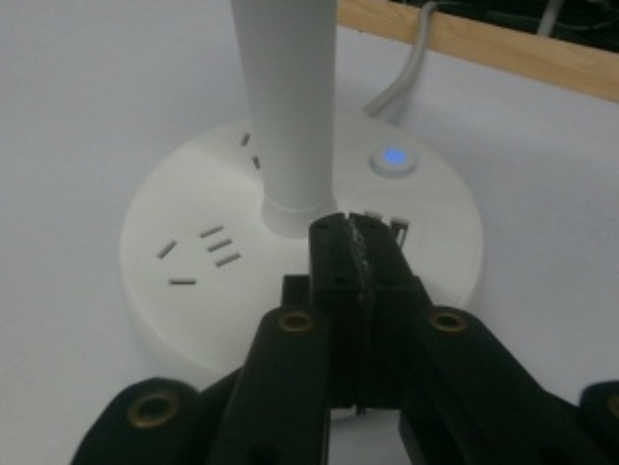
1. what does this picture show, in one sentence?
it shows a black robotic gripper in front of a round white power strip with a post rising from it and a blue light on top of its base.
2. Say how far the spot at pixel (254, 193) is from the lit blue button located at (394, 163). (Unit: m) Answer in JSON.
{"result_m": 0.050}
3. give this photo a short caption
gripper over a white power outlet base
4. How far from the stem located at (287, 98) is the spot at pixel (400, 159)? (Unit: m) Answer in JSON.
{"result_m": 0.065}
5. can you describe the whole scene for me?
a black gripper with its jaws closed reaches in over a round white base that has outlet slots, a glowing blue button and an upright white post. the base sits on a plain pale surface, and a light-coloured cable runs from behind it towards a wooden edge at the back.
